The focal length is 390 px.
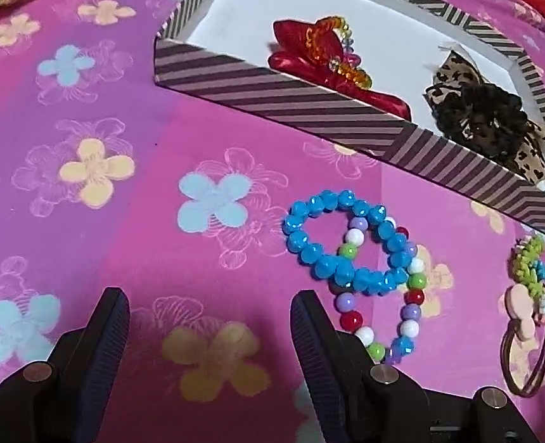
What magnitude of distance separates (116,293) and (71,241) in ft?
0.23

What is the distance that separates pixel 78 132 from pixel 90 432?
167mm

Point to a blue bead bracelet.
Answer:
(346,249)

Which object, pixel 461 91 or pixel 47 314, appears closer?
pixel 47 314

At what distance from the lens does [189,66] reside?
0.659 feet

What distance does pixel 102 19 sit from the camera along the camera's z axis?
0.790 ft

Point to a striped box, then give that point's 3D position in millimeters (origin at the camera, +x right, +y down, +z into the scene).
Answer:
(294,108), at (14, -63, 213)

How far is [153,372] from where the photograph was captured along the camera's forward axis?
14.4cm

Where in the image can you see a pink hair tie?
[530,350]

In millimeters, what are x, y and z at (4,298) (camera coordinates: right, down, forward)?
(-114, 35, 138)

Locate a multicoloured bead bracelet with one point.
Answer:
[396,318]

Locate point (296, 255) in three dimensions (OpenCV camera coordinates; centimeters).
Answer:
(1.2, 1.6, 18.8)

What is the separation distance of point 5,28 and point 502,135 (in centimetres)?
37.2

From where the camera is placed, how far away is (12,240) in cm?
15.1

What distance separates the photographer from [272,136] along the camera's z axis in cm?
22.2

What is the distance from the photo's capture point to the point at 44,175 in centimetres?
17.1

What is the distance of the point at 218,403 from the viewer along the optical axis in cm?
14.6

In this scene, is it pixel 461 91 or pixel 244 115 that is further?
pixel 461 91

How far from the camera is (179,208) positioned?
183 mm

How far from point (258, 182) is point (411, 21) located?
11.03 inches

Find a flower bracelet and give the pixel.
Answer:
[542,280]
